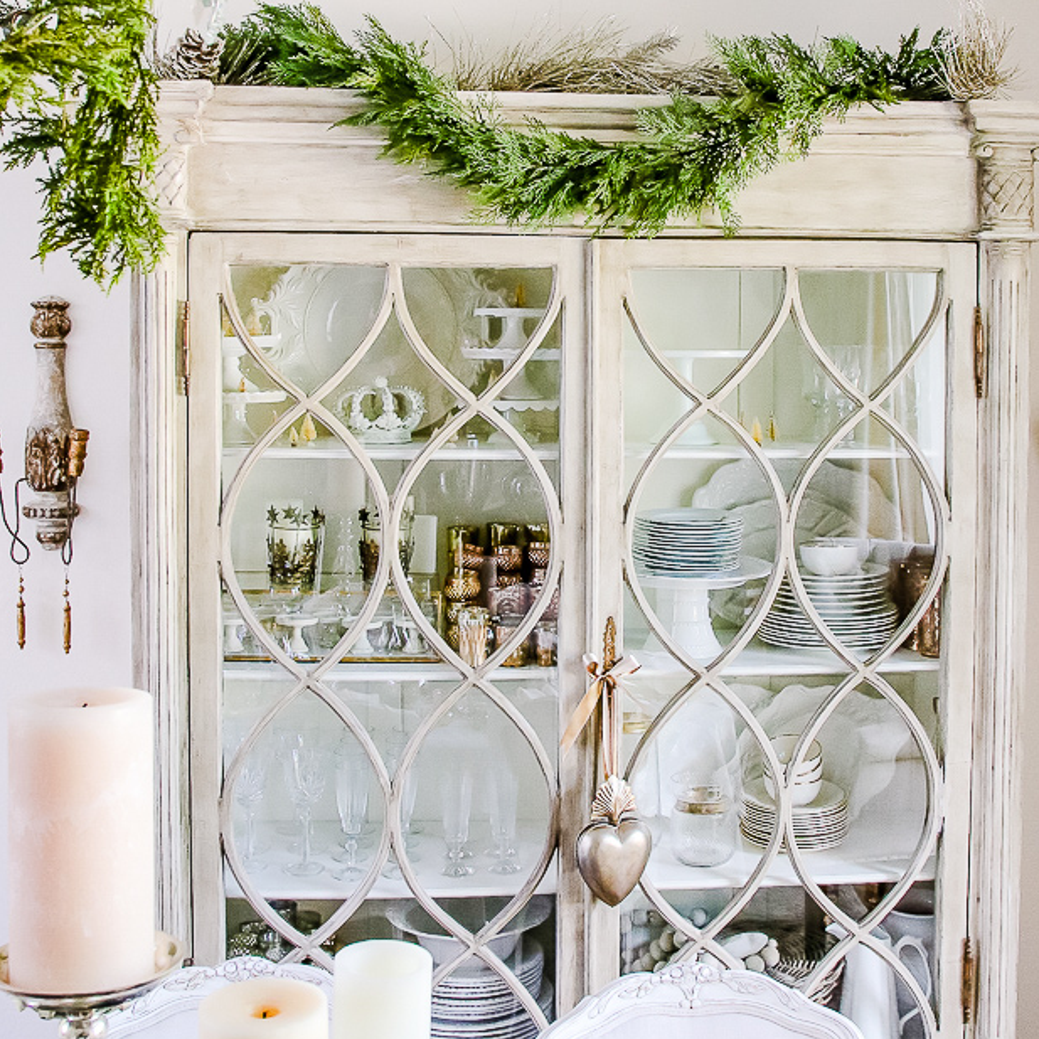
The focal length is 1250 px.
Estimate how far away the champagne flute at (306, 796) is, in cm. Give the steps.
Opposite edges: (302, 735), (302, 877)
True size: about 21.9 cm
Size in pixels = 877 - 735 = 142 px
Distance = focal length * true size / size in pixels = 1250 * 21.9 / 142 = 192.8 cm
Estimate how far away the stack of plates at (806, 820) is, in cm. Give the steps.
Opposite edges: (739, 814), (848, 814)
True size: about 17.3 cm
Size in pixels = 848 - 739 = 109 px
Distance = focal length * true size / size in pixels = 1250 * 17.3 / 109 = 198.4 cm
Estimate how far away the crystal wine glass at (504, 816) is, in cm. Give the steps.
Opposite edges: (503, 758), (505, 874)
True size: about 18.2 cm
Size in pixels = sqrt((505 - 503)^2 + (874 - 758)^2) = 116 px
Distance = focal length * true size / size in pixels = 1250 * 18.2 / 116 = 196.1 cm
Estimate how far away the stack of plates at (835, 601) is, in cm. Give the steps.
Opposite edges: (768, 611), (898, 620)
True size: about 20.5 cm
Size in pixels = sqrt((898 - 768)^2 + (620 - 611)^2) = 130 px
Distance = focal length * true size / size in pixels = 1250 * 20.5 / 130 = 197.1 cm
